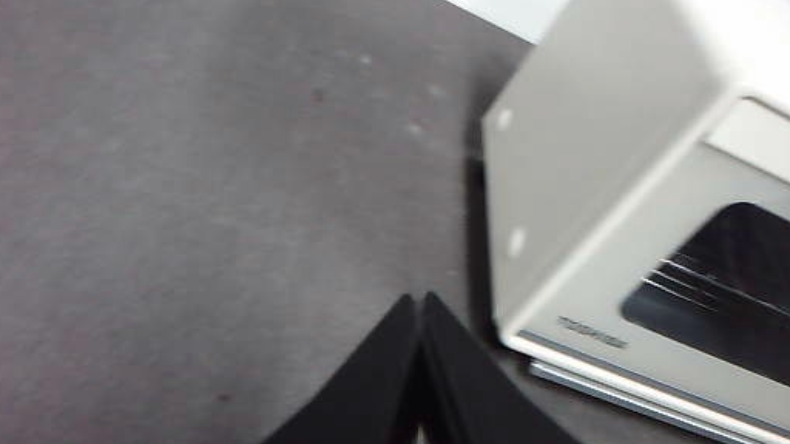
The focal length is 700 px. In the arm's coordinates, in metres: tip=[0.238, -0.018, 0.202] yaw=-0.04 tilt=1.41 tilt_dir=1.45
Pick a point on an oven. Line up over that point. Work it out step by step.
Oven: pixel (641, 174)
Where the gripper would land: below the image
Offset right in the image ≈ 0.118 m
Offset up in the image ≈ 0.160 m
Image right, in the arm's axes = (cos(yaw), sin(yaw)) = (cos(-0.04), sin(-0.04)) = (0.999, -0.040)
Image up, in the arm's axes = (-sin(yaw), cos(yaw)) = (0.040, 0.999)
Move = offset right × image right + offset up × image up = 0.118 × (0.999, -0.040) + 0.160 × (0.040, 0.999) = (0.124, 0.155) m
Target = tip + move = (0.238, -0.018) + (0.124, 0.155) = (0.362, 0.137) m
Length of the move = √(0.124² + 0.155²) = 0.198 m
Lined up already (within 0.02 m)? 0.198 ≥ 0.02, so no
